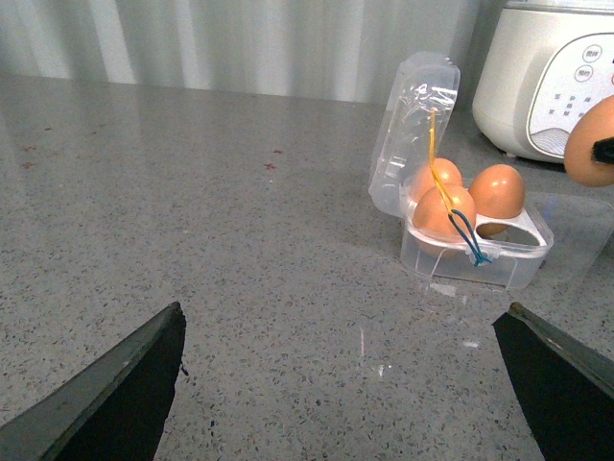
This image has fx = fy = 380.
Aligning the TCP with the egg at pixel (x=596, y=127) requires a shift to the right.
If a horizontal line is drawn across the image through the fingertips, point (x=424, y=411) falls below it.
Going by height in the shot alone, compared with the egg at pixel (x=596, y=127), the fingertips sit lower.
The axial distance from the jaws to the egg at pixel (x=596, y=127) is 6.3 inches.
